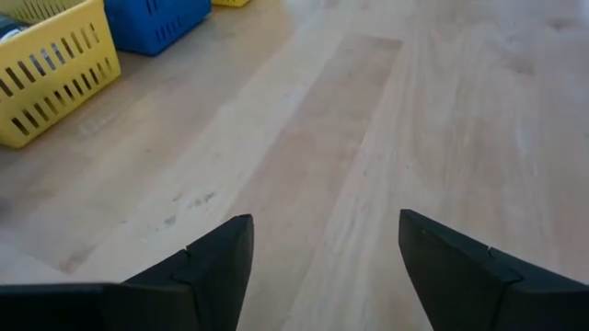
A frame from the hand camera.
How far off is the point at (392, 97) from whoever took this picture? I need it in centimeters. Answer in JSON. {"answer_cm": 19.1}
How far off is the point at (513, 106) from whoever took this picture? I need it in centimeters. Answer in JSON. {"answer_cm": 17.8}
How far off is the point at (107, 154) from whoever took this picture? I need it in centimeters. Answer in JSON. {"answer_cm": 17.3}
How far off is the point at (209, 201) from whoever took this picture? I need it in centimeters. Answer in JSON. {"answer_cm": 14.6}
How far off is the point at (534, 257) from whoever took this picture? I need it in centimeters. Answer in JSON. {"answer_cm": 11.8}
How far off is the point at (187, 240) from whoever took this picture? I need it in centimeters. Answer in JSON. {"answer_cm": 13.3}
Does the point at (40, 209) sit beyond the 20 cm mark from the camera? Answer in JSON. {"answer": false}
